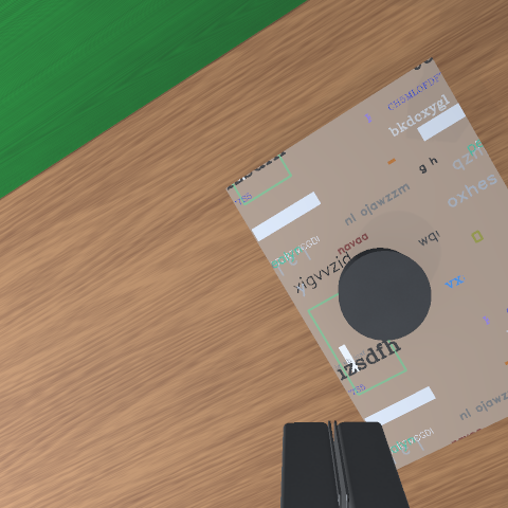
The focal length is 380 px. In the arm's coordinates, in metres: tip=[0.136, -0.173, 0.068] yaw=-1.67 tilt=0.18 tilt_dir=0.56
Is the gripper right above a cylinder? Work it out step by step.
Cylinder: at (383, 294)
Spot straight below the gripper: (333, 329)
Error right in the image ≈ 0.026 m
Error up in the image ≈ 0.025 m
Image right, in the arm's axes = (cos(yaw), sin(yaw)) = (cos(-1.67), sin(-1.67)) = (-0.099, -0.995)
Image up, in the arm's axes = (-sin(yaw), cos(yaw)) = (0.995, -0.099)
Move = error right * image right + error up * image up = 0.026 * (-0.099, -0.995) + 0.025 * (0.995, -0.099) = (0.022, -0.028) m
Target = tip + move = (0.136, -0.173) + (0.022, -0.028) = (0.158, -0.201) m
Length of the move = sqrt(0.022^2 + (-0.028)^2) = 0.036 m
Lined up (within 0.02 m)? 0.036 >= 0.02, so no
